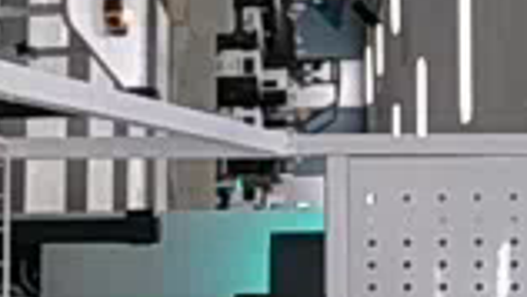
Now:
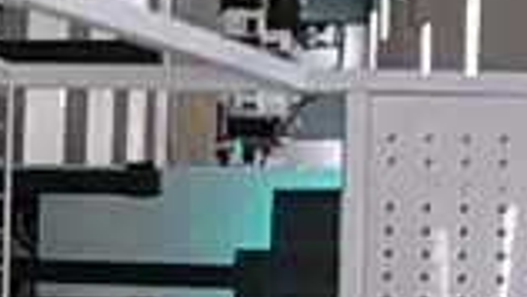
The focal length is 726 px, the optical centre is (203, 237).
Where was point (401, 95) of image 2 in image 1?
[378, 157]
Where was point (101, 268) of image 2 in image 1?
out of view
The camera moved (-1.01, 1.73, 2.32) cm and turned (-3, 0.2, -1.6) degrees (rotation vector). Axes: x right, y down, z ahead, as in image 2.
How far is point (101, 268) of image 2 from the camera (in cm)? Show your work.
Match in image 1: out of view, so can't triangulate
Depth by eye: about 146.8 cm
